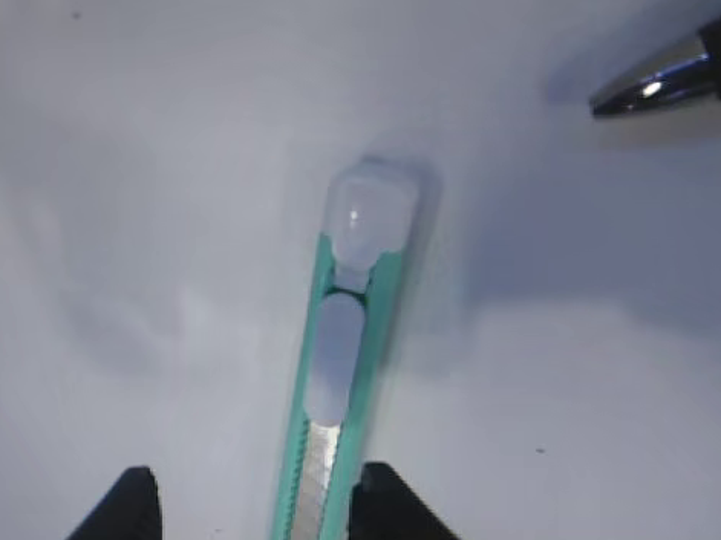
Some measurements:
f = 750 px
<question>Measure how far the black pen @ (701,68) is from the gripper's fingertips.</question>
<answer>The gap is 9.0 cm.</answer>
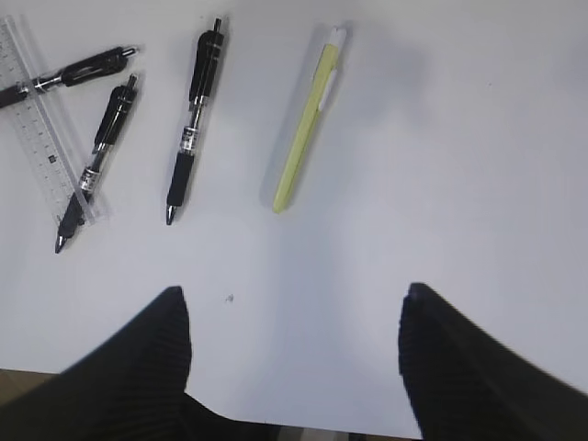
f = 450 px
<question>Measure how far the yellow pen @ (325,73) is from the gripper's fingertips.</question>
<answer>The gap is 20.2 cm.</answer>
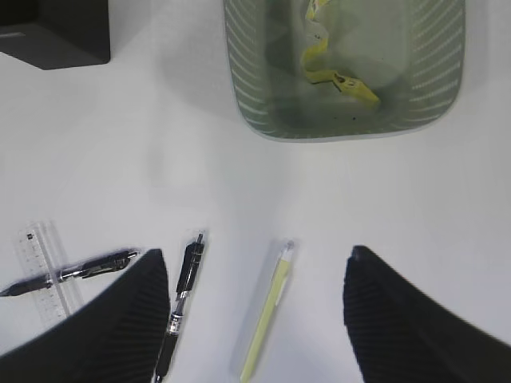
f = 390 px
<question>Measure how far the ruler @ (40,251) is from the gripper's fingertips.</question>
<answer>The gap is 34.5 cm.</answer>
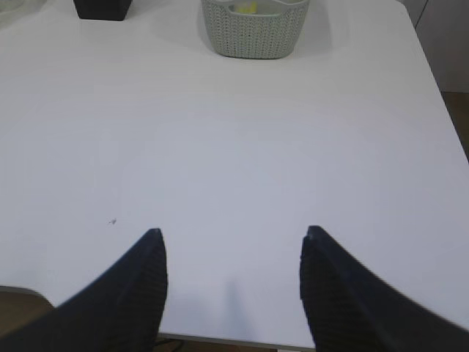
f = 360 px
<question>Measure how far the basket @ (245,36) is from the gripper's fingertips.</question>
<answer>The gap is 42.6 cm.</answer>
